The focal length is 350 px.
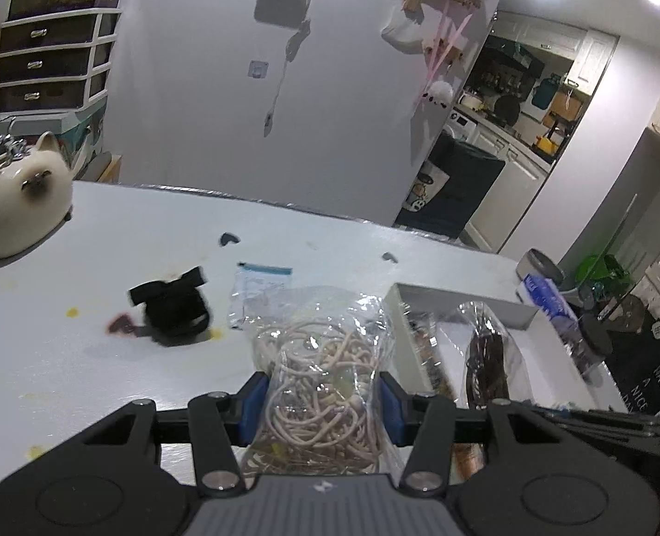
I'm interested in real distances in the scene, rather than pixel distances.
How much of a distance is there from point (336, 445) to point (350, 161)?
1.157m

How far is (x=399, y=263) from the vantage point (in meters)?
0.558

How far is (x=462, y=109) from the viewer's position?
2.611 m

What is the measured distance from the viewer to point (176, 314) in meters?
0.307

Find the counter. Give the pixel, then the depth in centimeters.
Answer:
[68, 378], 23.4 centimeters

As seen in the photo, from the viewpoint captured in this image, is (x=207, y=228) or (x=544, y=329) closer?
(x=207, y=228)

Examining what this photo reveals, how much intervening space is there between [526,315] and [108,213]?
2.252ft

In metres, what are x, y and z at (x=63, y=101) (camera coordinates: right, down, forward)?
(-0.691, -0.462, 0.623)

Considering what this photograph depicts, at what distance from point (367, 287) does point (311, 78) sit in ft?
2.625

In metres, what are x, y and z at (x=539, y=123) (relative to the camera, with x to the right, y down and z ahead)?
(1.740, -1.247, 2.308)

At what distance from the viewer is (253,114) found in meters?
1.015

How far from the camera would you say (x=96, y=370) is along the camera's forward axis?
0.830ft

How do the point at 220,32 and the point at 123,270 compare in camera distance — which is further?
the point at 220,32

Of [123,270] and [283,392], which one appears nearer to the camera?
[283,392]

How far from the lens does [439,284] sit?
0.552 meters

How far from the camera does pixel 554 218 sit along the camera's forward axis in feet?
5.573

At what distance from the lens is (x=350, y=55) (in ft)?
3.050

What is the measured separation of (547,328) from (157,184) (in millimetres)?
1215
